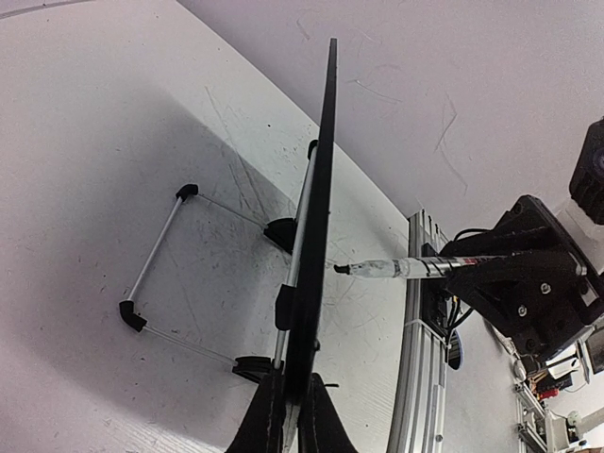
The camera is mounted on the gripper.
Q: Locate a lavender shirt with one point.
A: I don't see any lavender shirt in this image.
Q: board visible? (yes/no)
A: yes
